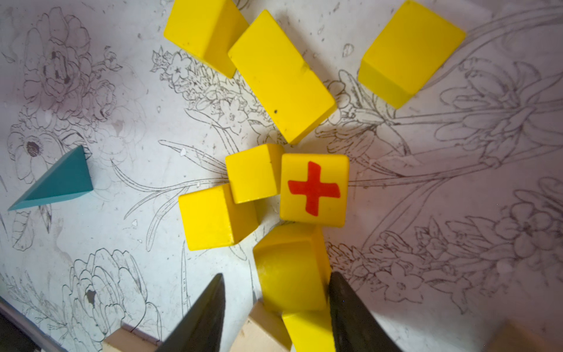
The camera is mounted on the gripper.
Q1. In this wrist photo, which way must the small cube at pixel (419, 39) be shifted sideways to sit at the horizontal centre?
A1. Left

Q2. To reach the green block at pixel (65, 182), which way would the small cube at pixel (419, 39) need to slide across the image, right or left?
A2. Left

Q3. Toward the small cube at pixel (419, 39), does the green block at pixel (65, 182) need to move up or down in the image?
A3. Up

